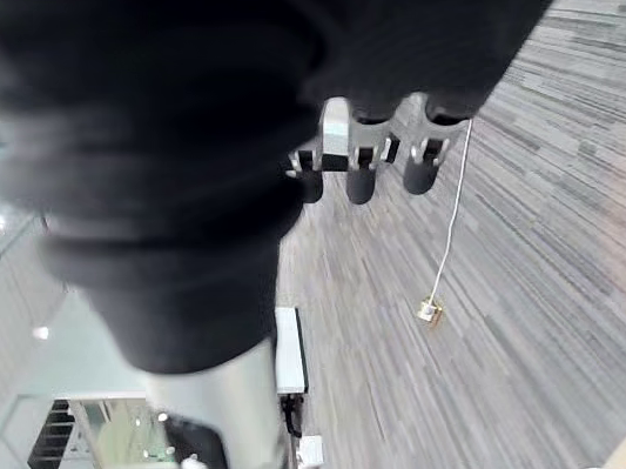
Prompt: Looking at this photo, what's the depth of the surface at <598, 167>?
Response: Approximately 28 in

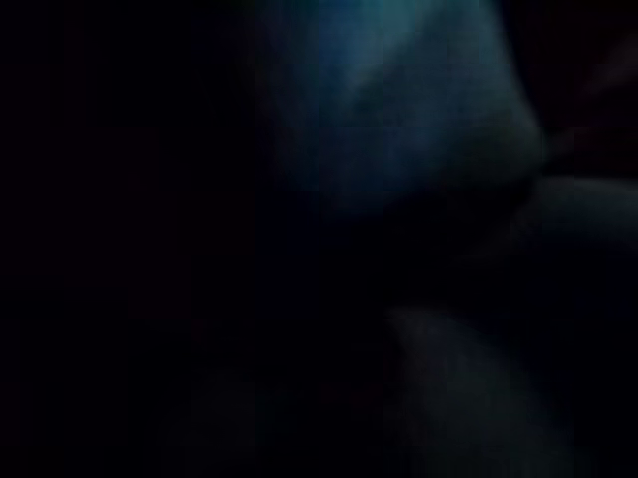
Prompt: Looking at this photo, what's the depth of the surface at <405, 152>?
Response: Approximately 3 in

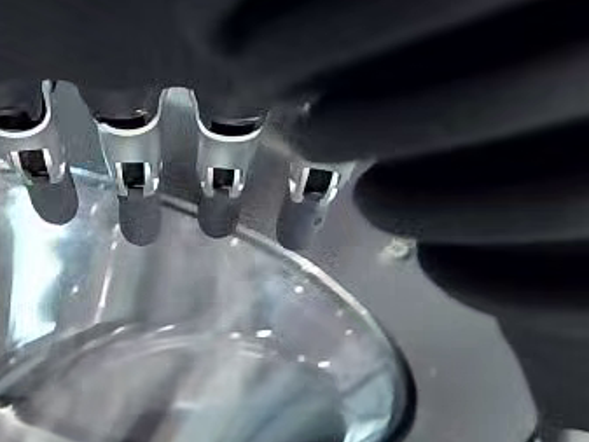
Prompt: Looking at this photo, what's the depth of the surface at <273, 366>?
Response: Approximately 11 in

